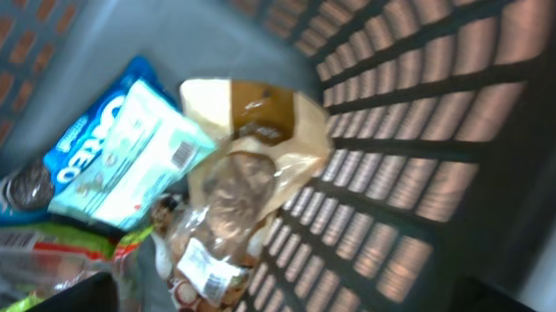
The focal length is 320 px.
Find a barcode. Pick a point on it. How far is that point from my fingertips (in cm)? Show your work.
Where the fingertips would meet: at (275, 290), depth: about 9.5 cm
Barcode: at (184, 153), depth: about 28.5 cm
Ahead = object depth - fingertip depth = 28.5 - 9.5 = 19.0 cm
Right of the fingertips: about -8.4 cm
Down from the fingertips: about -5.5 cm
Straight-line distance = sqrt(ahead^2 + right^2 + down^2) = sqrt(19.0^2 + (-8.4)^2 + (-5.5)^2) = 21.5 cm
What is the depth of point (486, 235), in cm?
9.8
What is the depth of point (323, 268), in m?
0.173
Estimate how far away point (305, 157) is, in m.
0.257
